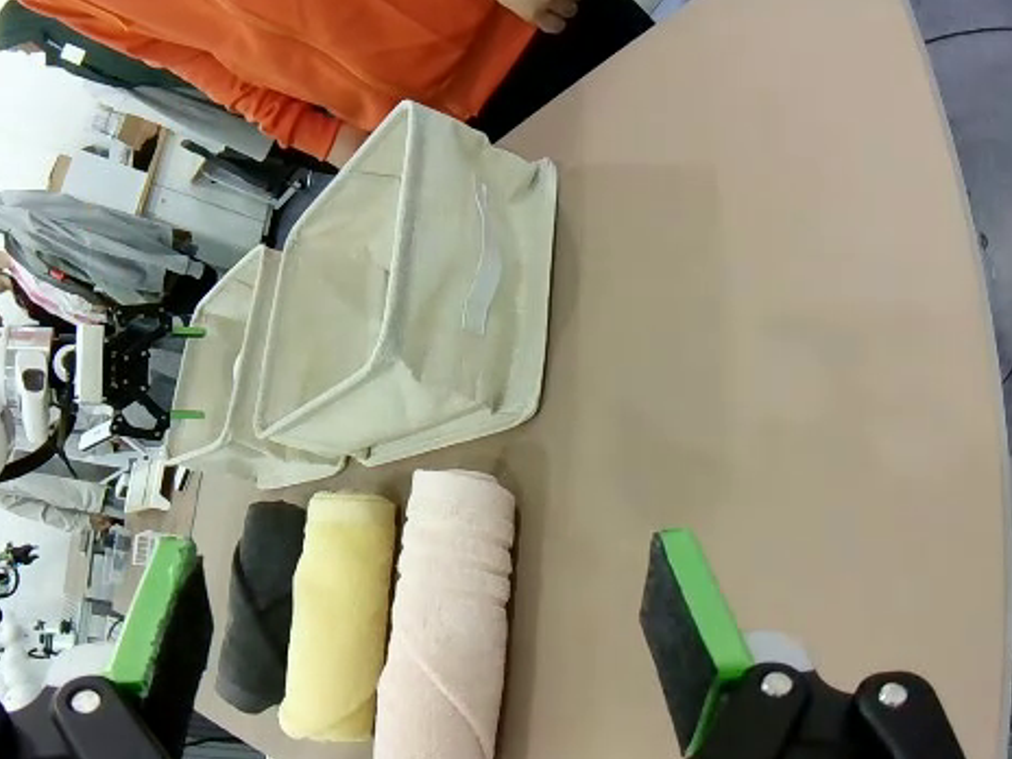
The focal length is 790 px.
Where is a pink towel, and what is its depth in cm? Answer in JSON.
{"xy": [443, 675], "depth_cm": 46.3}
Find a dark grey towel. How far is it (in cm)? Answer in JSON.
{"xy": [273, 533], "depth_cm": 79.1}
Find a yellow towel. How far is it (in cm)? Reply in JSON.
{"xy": [350, 528], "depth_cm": 63.9}
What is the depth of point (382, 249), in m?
0.776
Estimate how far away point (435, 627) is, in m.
0.476
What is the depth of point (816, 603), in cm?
32.6
